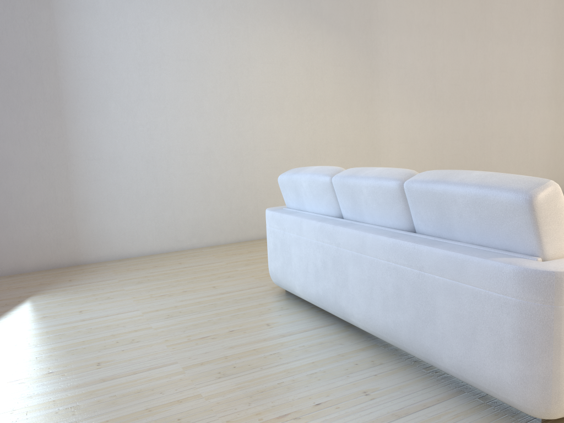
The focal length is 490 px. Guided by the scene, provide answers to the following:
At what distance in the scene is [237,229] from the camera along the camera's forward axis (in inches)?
202

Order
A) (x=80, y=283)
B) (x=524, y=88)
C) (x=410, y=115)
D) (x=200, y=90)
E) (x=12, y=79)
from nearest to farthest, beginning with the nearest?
(x=80, y=283) → (x=12, y=79) → (x=200, y=90) → (x=410, y=115) → (x=524, y=88)

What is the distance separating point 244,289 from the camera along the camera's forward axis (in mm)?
3426

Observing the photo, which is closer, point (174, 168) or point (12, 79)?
point (12, 79)

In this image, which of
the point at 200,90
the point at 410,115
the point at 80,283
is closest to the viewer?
the point at 80,283

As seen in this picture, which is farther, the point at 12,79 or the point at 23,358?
the point at 12,79

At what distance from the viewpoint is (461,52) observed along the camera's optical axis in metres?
6.33

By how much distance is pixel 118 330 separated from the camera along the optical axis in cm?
277

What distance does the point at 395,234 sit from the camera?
218 cm

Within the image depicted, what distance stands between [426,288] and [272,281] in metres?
1.78

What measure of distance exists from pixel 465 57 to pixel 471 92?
0.46m

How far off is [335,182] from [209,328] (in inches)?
42.1

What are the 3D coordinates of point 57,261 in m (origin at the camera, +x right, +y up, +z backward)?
(-2.01, -0.45, -4.36)

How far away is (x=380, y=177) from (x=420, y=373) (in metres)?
0.89

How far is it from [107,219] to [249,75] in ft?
6.60

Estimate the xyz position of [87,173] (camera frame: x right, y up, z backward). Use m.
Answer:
(-1.75, 0.34, -4.40)

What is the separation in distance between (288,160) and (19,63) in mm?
2674

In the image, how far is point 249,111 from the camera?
5.06 meters

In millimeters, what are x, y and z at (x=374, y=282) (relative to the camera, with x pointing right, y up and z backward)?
(432, -329, -2272)

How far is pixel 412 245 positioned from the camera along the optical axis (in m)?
2.02

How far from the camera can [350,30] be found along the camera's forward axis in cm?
552

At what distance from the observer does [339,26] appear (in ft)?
17.9
